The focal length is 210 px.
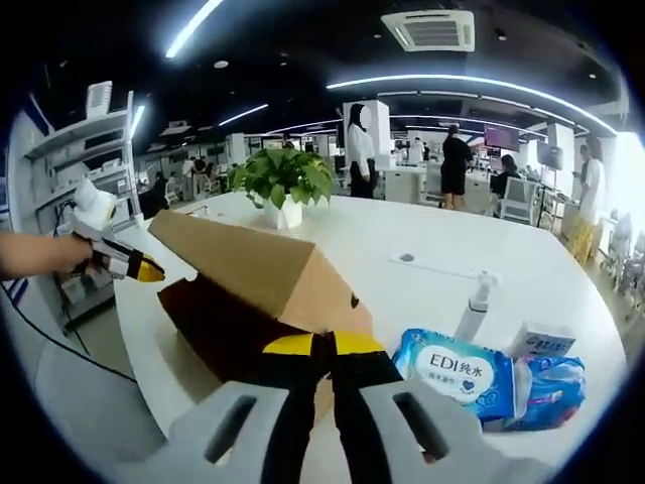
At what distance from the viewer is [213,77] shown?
2.614 m

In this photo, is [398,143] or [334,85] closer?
[334,85]

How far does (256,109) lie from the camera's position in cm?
458.1

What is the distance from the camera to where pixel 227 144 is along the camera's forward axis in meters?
5.620

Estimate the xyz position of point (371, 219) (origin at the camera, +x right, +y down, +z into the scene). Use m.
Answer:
(0.189, -0.074, 0.821)

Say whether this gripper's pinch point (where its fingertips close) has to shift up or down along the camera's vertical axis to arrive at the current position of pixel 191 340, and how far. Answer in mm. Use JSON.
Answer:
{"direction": "down", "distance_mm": 66}

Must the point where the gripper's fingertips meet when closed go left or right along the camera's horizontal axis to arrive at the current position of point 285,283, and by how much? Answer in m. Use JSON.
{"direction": "left", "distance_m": 0.027}

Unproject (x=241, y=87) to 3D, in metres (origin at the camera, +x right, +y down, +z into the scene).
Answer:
(-1.689, -3.104, 3.317)

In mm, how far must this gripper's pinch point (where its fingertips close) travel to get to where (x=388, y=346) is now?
196

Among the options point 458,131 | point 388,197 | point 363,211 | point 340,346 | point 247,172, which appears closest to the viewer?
point 340,346

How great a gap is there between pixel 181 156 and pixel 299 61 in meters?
4.299

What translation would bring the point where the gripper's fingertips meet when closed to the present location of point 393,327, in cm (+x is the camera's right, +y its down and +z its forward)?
(10.1, 8.8, 18.0)

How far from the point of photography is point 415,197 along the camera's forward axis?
9.873ft

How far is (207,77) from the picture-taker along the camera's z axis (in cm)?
254.2

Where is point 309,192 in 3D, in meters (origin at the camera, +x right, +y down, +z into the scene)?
(-0.046, -0.156, 0.709)

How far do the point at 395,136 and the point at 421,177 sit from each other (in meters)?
3.299

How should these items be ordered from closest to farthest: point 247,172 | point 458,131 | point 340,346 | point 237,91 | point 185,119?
point 340,346
point 247,172
point 458,131
point 237,91
point 185,119

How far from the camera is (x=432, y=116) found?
4.660 m

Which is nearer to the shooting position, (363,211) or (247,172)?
(247,172)

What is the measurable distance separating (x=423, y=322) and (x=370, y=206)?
765mm

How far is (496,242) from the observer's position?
544 millimetres

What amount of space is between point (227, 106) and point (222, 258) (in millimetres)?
5633

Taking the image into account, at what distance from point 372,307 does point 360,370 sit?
0.306m

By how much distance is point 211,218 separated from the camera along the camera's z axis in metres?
0.994

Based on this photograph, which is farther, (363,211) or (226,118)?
(226,118)

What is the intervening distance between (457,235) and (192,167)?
608.5cm

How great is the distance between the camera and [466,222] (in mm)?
732
